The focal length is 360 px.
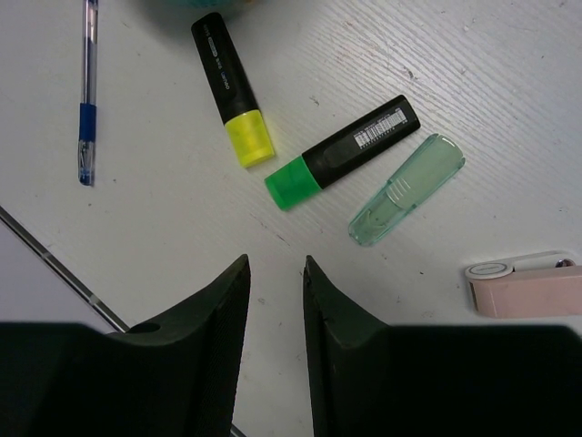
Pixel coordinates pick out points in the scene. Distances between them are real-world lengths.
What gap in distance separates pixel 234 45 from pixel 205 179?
9.7cm

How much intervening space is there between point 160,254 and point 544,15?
11.93 inches

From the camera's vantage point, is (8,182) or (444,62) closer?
(444,62)

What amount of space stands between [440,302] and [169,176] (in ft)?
0.720

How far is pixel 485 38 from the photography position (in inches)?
8.17

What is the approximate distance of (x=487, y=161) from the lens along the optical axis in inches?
8.54

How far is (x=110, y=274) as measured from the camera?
31.1 cm

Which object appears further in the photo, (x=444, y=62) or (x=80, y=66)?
(x=80, y=66)

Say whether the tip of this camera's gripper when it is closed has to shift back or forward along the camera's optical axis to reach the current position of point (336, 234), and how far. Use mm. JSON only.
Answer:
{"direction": "forward", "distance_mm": 101}

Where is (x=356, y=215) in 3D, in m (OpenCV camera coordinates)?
(0.044, -0.006, 0.244)

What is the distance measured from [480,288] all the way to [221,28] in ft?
0.773

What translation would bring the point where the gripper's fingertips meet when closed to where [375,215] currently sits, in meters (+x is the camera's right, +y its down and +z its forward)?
(0.061, -0.022, 0.082)

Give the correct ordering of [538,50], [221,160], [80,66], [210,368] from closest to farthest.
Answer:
[210,368]
[538,50]
[221,160]
[80,66]

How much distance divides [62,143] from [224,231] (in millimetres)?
167

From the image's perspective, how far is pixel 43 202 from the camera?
12.60 inches

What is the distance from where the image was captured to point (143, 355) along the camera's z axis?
0.142 feet

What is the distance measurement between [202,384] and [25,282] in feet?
1.182

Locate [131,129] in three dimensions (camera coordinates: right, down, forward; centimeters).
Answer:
(-12.8, -7.5, 28.3)

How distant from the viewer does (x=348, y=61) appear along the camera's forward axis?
0.230m

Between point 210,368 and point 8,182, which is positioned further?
point 8,182

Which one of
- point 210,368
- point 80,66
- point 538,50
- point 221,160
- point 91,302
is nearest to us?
point 210,368

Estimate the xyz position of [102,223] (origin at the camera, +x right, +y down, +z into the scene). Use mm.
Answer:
(-163, 0, 305)

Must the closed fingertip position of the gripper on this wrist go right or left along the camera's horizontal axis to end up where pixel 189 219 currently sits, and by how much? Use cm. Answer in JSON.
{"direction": "left", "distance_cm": 7.4}

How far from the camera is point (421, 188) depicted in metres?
0.218

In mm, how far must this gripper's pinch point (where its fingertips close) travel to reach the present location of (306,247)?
110

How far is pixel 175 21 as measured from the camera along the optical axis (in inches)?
10.18

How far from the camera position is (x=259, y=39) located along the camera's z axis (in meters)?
0.244
